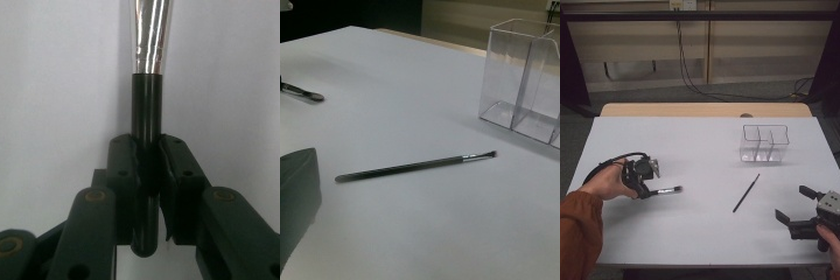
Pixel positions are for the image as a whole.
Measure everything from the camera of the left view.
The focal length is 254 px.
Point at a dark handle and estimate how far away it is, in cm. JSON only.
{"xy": [147, 117], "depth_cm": 8.6}
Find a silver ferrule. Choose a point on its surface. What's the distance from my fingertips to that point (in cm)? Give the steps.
Where the fingertips would meet: pixel (143, 157), depth ≈ 11.4 cm
Silver ferrule: pixel (152, 32), depth ≈ 8.7 cm
Ahead = object depth - fingertip depth = 8.7 - 11.4 = -2.7 cm
Right of the fingertips ≈ 0.1 cm
Down from the fingertips ≈ -4.5 cm
Total distance = √(ahead² + right² + down²) = √((-2.7)² + 0.1² + (-4.5)²) = 5.2 cm
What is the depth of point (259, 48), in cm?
10.2
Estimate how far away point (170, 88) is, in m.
0.10
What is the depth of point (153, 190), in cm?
8.8
